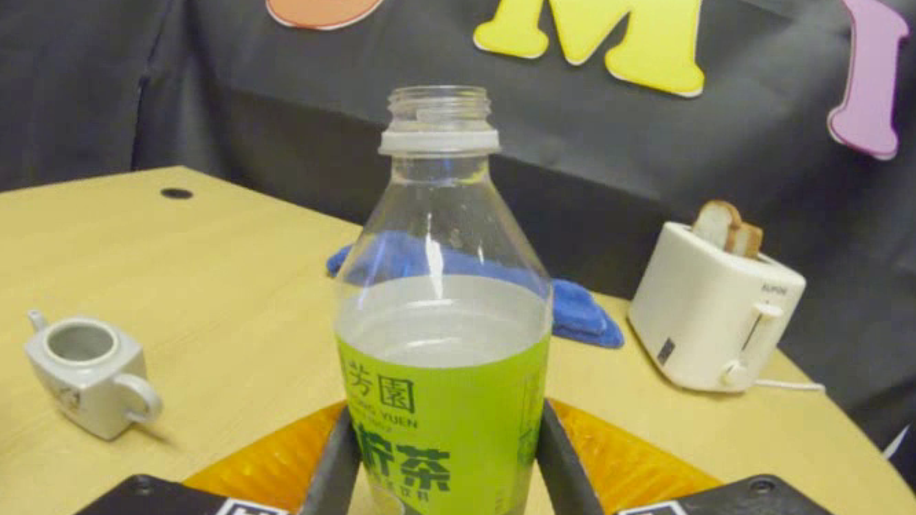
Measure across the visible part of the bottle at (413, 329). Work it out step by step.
Real size: about 5.4 cm
Opposite edges: (336, 329), (549, 329)
Size in the image = 549 - 336 = 213 px
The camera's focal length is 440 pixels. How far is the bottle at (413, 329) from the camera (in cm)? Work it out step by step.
Depth = focal length * real size / size in the image = 440 * 5.4 / 213 = 11.2 cm
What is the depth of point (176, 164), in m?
0.906
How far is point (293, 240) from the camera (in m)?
0.599
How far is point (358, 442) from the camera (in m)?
0.119
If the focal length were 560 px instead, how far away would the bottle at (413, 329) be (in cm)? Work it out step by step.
Depth = focal length * real size / size in the image = 560 * 5.4 / 213 = 14.2 cm
